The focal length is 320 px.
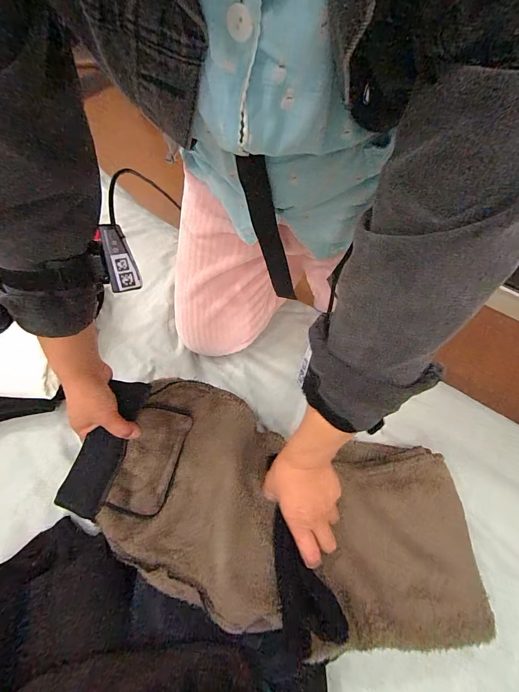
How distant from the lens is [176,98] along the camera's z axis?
0.221 metres

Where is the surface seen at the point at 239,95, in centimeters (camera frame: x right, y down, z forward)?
(-1.3, -16.0, 20.3)

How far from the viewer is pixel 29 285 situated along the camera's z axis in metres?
0.305

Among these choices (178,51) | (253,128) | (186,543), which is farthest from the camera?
(186,543)

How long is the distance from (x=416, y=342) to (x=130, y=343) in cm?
59.4

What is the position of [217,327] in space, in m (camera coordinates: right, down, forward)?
(-0.077, -0.033, 0.586)

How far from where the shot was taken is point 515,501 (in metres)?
0.508

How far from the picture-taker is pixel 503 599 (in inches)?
17.81

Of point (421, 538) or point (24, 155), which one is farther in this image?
point (421, 538)

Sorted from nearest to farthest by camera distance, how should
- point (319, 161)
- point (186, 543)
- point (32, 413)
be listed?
1. point (319, 161)
2. point (186, 543)
3. point (32, 413)

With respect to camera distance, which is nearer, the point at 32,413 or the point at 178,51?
the point at 178,51

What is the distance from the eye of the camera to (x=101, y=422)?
1.325 ft

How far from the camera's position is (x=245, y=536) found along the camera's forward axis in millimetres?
402

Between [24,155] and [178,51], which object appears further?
[24,155]

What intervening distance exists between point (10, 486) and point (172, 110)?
2.129 ft

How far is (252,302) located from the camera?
1.916ft

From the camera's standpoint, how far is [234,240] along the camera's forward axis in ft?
1.650

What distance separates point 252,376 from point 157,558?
334 millimetres

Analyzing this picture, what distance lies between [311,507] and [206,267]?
0.383 metres

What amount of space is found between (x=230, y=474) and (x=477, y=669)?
1.353 ft

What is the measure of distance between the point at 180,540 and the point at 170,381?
20.9 centimetres

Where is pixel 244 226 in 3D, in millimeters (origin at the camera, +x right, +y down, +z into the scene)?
(-20, -161, 428)

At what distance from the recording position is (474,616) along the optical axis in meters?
0.381
